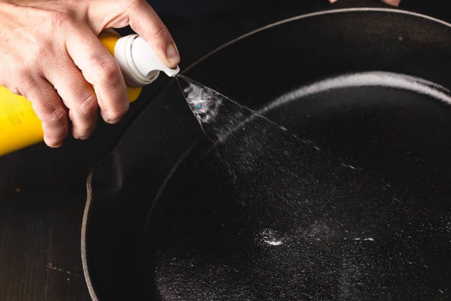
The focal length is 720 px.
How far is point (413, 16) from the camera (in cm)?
55.2
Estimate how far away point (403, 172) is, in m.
0.537
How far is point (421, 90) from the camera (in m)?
0.593
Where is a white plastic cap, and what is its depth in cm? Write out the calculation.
Position in the image: (139, 61)
Endpoints: (115, 42), (171, 76)
Apparent span = sqrt((171 - 115)^2 + (76 - 42)^2) = 66 px
Physical span: about 4.6 cm
Depth = focal length * physical span / apparent span = 720 * 4.6 / 66 = 50.2 cm
